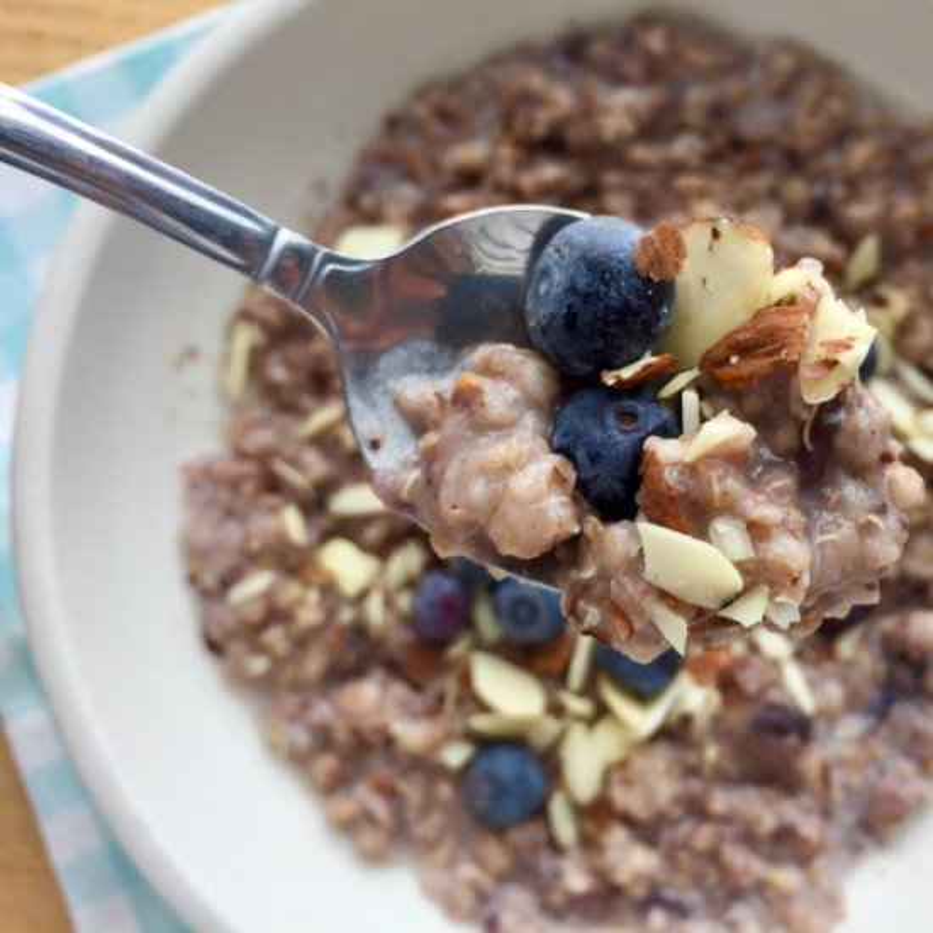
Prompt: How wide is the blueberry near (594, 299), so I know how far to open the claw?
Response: roughly 1.3 centimetres

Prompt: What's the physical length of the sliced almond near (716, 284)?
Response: roughly 1.3 centimetres

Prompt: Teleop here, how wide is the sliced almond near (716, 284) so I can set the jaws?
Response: roughly 0.8 centimetres

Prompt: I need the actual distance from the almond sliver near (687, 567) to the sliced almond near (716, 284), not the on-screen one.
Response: roughly 2.7 centimetres

